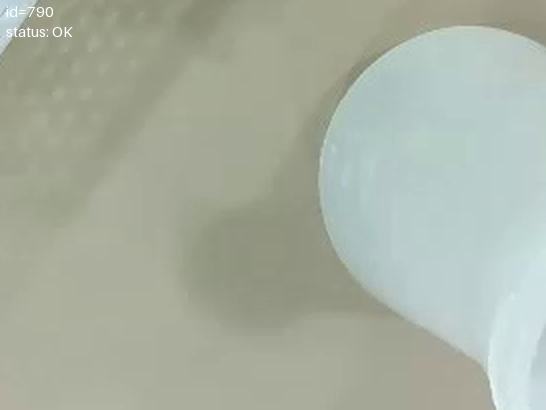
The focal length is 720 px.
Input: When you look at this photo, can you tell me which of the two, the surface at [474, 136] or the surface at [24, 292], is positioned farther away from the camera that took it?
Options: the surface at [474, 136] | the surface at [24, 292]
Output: the surface at [24, 292]
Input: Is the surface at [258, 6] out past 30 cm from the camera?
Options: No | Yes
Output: No
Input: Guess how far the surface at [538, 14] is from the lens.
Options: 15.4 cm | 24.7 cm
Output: 24.7 cm
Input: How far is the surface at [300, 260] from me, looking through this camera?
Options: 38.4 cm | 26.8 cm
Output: 26.8 cm
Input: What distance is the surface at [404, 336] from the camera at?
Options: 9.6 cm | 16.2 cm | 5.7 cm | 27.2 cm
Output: 27.2 cm
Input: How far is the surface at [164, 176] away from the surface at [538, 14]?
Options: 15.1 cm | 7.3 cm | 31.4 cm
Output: 15.1 cm
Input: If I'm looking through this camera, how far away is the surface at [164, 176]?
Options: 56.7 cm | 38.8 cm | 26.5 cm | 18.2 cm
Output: 26.5 cm
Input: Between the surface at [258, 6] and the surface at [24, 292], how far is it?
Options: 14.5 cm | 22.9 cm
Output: 14.5 cm
